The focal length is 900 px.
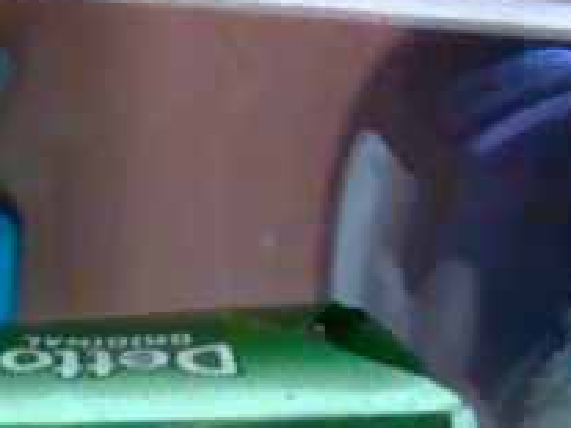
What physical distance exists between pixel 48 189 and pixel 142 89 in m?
0.025

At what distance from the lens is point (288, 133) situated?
0.556 feet

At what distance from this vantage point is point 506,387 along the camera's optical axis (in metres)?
0.090

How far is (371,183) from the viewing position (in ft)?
0.486

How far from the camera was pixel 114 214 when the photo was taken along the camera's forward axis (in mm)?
167

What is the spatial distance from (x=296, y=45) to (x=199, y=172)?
0.091ft

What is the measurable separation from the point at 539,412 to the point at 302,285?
9.5 cm

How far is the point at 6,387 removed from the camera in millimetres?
61

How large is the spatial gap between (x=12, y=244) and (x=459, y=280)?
0.084 m

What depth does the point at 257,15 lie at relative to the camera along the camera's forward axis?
0.162 m

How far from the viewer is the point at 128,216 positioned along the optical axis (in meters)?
0.168

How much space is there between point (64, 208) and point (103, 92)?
0.023m

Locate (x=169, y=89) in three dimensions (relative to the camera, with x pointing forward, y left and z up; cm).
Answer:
(16.3, 2.1, 2.2)

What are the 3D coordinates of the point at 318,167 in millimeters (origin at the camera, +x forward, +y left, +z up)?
(172, -5, 8)

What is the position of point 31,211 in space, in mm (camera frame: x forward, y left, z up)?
(163, 47, 1)

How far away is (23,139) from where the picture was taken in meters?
0.160

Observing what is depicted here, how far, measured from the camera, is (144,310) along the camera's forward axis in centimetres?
17.4
